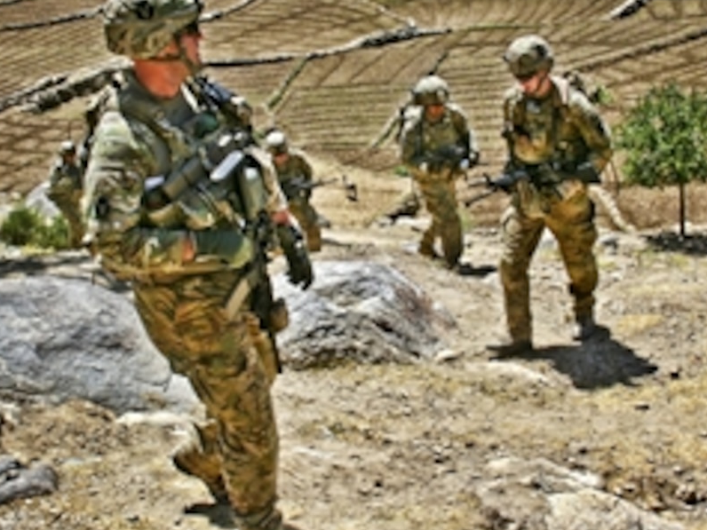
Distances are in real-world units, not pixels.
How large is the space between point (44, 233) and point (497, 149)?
28.4ft

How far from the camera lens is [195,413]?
7338 mm

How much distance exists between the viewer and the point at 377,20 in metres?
33.7

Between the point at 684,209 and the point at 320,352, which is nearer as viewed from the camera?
the point at 320,352

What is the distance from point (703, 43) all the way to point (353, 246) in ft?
52.8

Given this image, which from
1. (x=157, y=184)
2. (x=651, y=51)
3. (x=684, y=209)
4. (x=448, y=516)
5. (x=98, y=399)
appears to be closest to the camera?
(x=157, y=184)

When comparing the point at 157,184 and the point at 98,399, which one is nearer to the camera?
the point at 157,184

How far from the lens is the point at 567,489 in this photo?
616cm

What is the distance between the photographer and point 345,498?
20.0 ft

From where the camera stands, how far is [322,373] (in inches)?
328

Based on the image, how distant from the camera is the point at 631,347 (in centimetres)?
910

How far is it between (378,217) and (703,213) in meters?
4.72

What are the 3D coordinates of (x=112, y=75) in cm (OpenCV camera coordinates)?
(-102, -81, 526)

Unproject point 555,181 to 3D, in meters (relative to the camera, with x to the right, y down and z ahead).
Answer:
(1.39, -0.58, 8.49)

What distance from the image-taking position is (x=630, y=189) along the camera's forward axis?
17642 mm

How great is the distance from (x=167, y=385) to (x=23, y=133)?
1997cm

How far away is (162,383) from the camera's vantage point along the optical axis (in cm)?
740

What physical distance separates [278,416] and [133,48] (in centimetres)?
317

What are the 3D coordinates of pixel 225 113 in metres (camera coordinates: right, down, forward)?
(-0.54, -0.64, 5.23)

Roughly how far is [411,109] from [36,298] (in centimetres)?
597

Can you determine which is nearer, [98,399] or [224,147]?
[224,147]

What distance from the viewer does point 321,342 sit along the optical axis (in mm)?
8522

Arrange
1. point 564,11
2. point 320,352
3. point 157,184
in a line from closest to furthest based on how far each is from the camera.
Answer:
point 157,184 → point 320,352 → point 564,11
